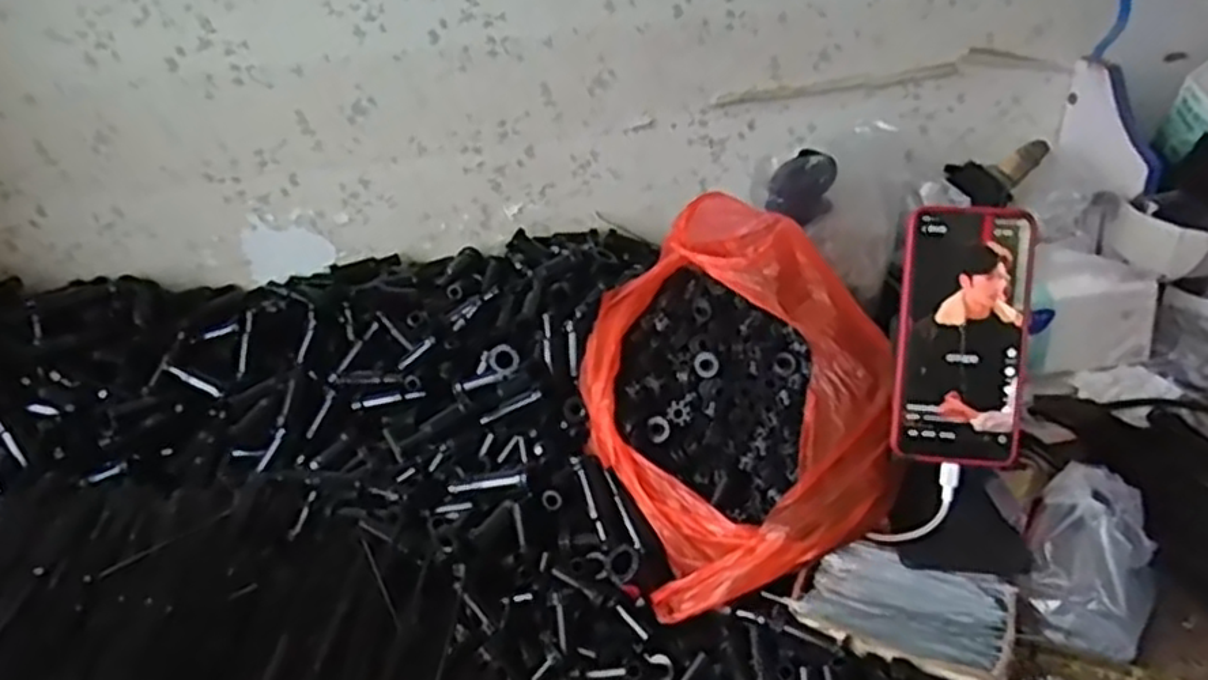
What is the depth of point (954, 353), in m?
0.533
